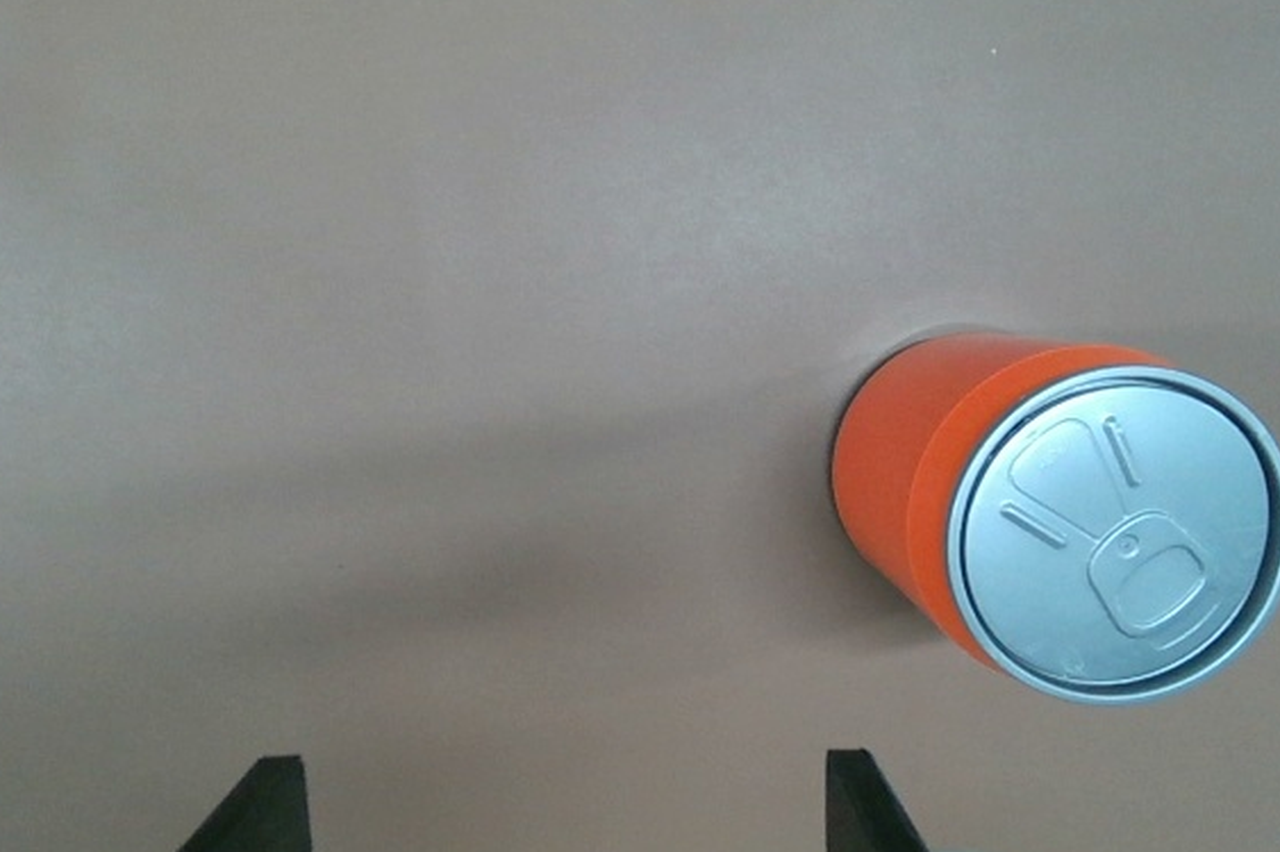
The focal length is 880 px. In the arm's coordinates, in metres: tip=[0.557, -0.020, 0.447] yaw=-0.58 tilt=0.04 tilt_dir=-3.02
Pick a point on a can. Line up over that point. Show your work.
Can: at (1071, 503)
Spot straight below the gripper: (624, 438)
Offset right in the picture ≈ 0.216 m
Offset up in the picture ≈ -0.007 m
Picture right, in the arm's axes = (cos(yaw), sin(yaw)) = (cos(-0.58), sin(-0.58)) = (0.836, -0.548)
Picture up, in the arm's axes = (-sin(yaw), cos(yaw)) = (0.548, 0.836)
Move = offset right × picture right + offset up × picture up = 0.216 × (0.836, -0.548) + (-0.007) × (0.548, 0.836) = (0.177, -0.124) m
Target = tip + move = (0.557, -0.020) + (0.177, -0.124) = (0.734, -0.144) m
Distance to move = √(0.177² + (-0.124)²) = 0.216 m
Lined up before the move (within 0.02 m)? 0.216 ≥ 0.02, so no
